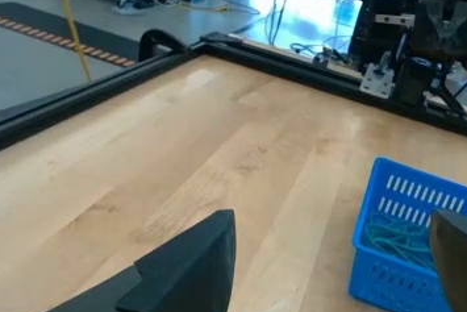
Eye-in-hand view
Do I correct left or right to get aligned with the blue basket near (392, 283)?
Right
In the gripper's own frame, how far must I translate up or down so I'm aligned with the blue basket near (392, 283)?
Down 12.8 centimeters
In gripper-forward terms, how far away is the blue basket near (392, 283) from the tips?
Around 15.6 centimeters
